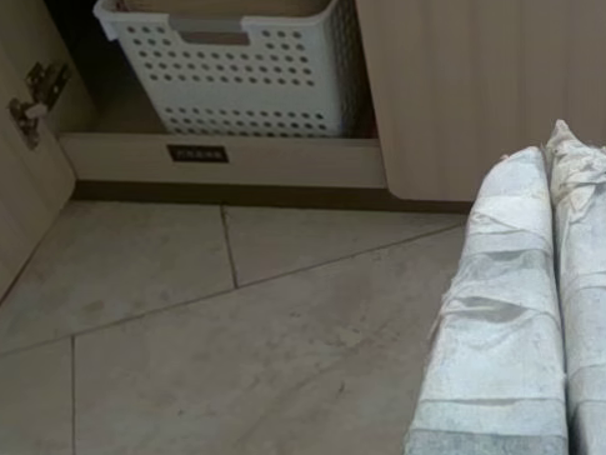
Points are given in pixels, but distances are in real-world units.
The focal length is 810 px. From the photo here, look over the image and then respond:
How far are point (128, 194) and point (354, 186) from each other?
302 mm

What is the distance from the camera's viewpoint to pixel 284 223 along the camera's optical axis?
1.02 metres

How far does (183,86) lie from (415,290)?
1.135 ft

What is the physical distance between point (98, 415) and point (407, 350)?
32.4 cm

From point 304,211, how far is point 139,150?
205mm

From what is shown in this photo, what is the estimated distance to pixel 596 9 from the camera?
2.261ft

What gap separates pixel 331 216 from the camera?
39.86 inches

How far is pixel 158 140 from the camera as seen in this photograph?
0.99 meters

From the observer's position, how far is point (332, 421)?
2.687 feet

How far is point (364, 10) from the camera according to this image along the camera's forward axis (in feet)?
2.48

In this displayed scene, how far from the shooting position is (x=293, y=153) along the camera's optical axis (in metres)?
0.96

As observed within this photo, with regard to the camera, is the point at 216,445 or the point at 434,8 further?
the point at 216,445

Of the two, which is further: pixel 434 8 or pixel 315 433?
pixel 315 433

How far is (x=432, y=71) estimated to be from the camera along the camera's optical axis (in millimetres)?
790

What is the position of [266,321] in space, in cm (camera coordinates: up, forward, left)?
(-10.4, 92.3, 3.5)

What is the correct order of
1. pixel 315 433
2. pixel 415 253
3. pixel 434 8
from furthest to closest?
pixel 415 253 > pixel 315 433 > pixel 434 8

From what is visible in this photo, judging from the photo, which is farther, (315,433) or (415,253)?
(415,253)

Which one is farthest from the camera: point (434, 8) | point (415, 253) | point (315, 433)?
point (415, 253)

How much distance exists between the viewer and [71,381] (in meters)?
0.93

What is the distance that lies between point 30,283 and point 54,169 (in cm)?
13.8

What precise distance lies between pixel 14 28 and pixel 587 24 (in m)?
0.61

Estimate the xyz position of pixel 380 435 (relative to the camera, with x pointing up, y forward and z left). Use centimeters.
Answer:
(-20.5, 79.7, -7.8)

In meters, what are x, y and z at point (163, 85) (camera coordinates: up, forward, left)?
(0.161, 0.953, 0.151)
